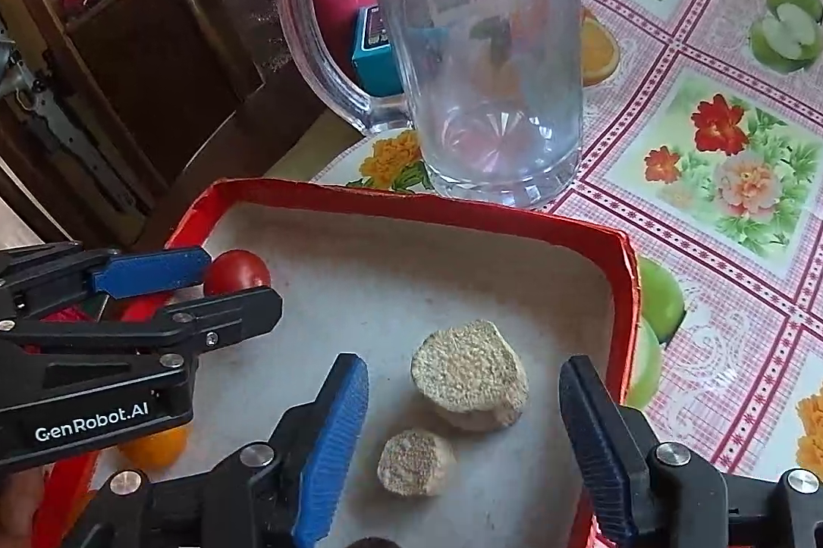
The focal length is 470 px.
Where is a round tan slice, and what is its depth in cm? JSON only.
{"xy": [463, 367], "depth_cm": 14.0}
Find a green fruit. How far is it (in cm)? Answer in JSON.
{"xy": [661, 289], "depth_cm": 17.6}
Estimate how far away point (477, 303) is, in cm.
18.2
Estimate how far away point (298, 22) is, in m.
0.17
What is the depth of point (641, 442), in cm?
8.2
